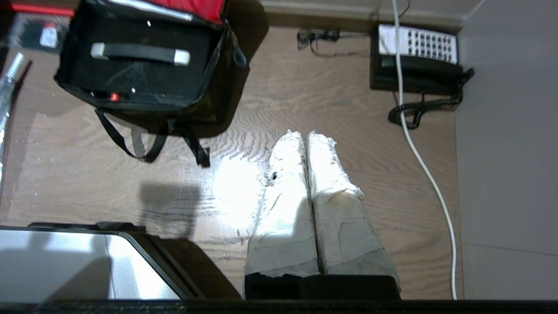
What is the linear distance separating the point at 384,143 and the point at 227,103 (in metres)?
0.389

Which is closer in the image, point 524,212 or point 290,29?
point 524,212

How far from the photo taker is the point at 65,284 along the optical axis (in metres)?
0.371

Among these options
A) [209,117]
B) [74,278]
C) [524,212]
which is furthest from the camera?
[209,117]

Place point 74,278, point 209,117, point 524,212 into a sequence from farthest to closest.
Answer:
point 209,117
point 524,212
point 74,278

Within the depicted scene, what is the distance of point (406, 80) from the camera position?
2.158 ft

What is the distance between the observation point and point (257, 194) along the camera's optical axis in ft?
2.155

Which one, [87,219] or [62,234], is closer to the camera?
[62,234]

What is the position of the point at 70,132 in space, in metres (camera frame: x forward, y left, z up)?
(0.677, 0.508, 0.064)

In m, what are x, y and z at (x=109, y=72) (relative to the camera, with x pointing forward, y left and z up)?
(0.547, 0.335, 0.170)

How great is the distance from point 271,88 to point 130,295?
521 mm

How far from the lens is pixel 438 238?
2.068ft

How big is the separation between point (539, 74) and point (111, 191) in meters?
0.868

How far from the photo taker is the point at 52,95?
0.696 m

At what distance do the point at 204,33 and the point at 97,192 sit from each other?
43.3cm

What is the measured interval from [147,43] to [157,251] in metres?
0.406

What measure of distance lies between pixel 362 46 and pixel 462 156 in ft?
1.188

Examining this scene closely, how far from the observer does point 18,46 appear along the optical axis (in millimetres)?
719

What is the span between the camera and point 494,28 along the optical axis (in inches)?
22.67

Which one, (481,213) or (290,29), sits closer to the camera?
(481,213)

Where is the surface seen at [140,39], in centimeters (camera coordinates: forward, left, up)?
(56.5, 28.3, 24.2)

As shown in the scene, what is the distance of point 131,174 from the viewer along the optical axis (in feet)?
2.153

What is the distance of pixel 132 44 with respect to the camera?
0.537m
